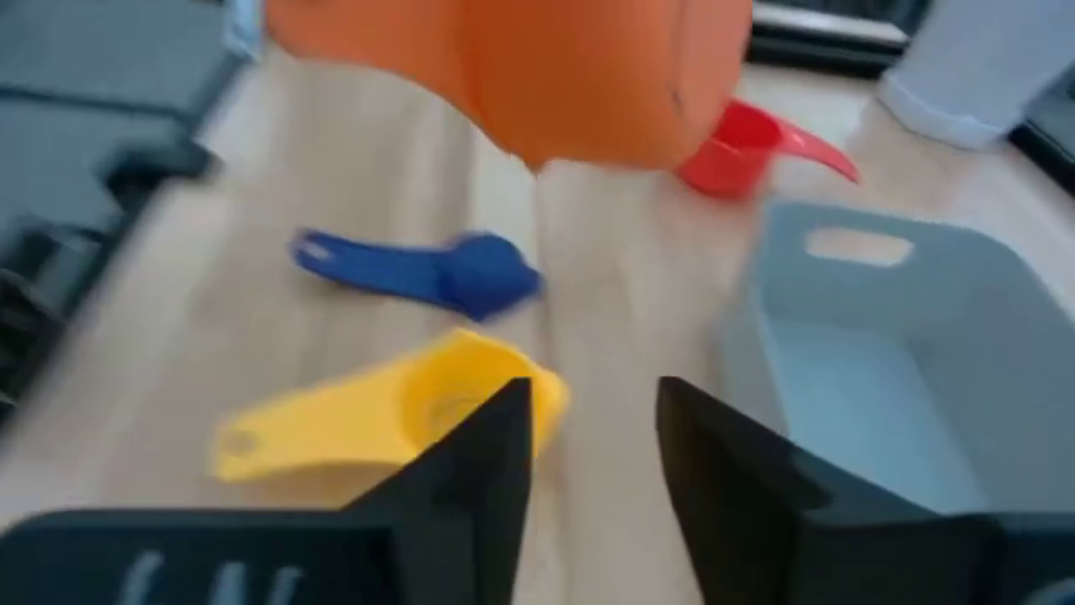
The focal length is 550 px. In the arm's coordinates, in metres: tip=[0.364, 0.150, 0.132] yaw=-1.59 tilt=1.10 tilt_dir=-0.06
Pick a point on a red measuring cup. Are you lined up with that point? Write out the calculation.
Red measuring cup: at (726, 168)
Going straight down, the gripper lands at: (540, 591)
Offset right in the image ≈ 0.127 m
Offset up in the image ≈ 0.263 m
Image right, in the arm's axes = (cos(yaw), sin(yaw)) = (cos(-1.59), sin(-1.59)) = (-0.019, -1.000)
Image up, in the arm's axes = (-sin(yaw), cos(yaw)) = (1.000, -0.019)
Move = offset right × image right + offset up × image up = 0.127 × (-0.019, -1.000) + 0.263 × (1.000, -0.019) = (0.261, -0.132) m
Goal = tip + move = (0.364, 0.150) + (0.261, -0.132) = (0.625, 0.018) m
Length of the move = √(0.261² + (-0.132)²) = 0.292 m
Lined up (within 0.02 m)? 0.292 ≥ 0.02, so no
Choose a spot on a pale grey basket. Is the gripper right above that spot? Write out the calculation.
Pale grey basket: at (901, 362)
Going straight down, the gripper lands at: (540, 591)
Offset right in the image ≈ 0.211 m
Offset up in the image ≈ 0.127 m
Image right, in the arm's axes = (cos(yaw), sin(yaw)) = (cos(-1.59), sin(-1.59)) = (-0.019, -1.000)
Image up, in the arm's axes = (-sin(yaw), cos(yaw)) = (1.000, -0.019)
Move = offset right × image right + offset up × image up = 0.211 × (-0.019, -1.000) + 0.127 × (1.000, -0.019) = (0.123, -0.213) m
Goal = tip + move = (0.364, 0.150) + (0.123, -0.213) = (0.487, -0.063) m
Length of the move = √(0.123² + (-0.213)²) = 0.246 m
Lined up (within 0.02 m)? 0.246 ≥ 0.02, so no
